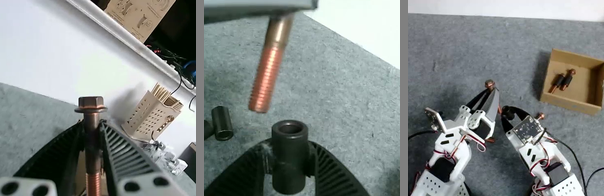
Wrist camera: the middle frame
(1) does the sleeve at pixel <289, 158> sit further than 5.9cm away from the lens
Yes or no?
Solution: Yes.
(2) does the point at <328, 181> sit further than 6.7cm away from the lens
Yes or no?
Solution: Yes.
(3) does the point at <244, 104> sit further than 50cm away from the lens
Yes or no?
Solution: No.
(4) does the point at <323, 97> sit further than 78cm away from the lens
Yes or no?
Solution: No.
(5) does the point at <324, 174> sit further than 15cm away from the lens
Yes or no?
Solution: No.
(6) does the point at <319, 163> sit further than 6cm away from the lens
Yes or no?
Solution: Yes.
